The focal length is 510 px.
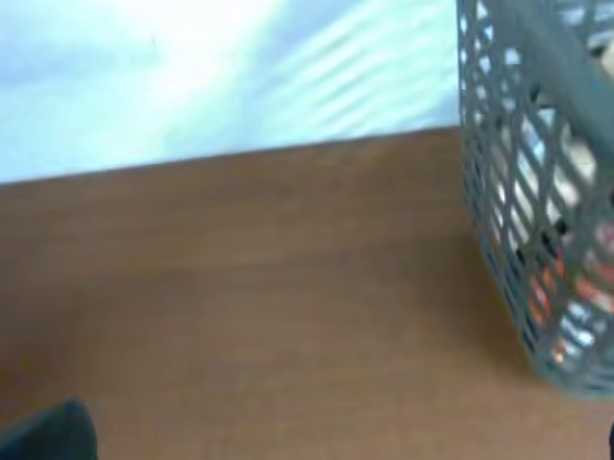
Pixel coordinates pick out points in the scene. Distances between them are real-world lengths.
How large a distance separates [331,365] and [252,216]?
0.18m

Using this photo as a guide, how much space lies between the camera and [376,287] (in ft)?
1.46

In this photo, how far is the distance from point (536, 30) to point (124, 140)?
0.47m

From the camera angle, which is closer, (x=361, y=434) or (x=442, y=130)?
(x=361, y=434)

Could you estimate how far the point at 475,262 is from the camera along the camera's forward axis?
1.448 ft

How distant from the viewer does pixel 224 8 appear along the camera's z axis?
0.46 m

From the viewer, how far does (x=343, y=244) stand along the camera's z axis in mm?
480

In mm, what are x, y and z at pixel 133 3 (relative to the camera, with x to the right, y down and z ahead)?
(-146, -193, 458)

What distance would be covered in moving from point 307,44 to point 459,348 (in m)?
0.31

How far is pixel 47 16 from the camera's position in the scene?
0.47 metres

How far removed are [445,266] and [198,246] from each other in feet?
0.78

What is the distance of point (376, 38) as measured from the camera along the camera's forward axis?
0.48 meters

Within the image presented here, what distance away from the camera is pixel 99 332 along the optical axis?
462 millimetres

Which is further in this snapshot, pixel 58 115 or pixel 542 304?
pixel 58 115

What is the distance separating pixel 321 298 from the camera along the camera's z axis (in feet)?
1.46

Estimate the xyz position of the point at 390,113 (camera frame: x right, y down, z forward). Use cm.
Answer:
(9.2, -12.7, 55.1)

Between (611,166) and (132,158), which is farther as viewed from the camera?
(132,158)

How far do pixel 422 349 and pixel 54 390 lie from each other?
301 mm

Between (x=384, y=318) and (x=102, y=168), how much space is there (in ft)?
1.22

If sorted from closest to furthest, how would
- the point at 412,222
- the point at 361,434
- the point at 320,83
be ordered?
the point at 361,434
the point at 412,222
the point at 320,83

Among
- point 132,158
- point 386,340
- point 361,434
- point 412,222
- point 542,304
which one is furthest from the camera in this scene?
point 132,158

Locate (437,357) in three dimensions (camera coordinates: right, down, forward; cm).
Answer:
(10.4, 10.2, 39.3)

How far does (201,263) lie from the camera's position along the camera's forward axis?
493 millimetres
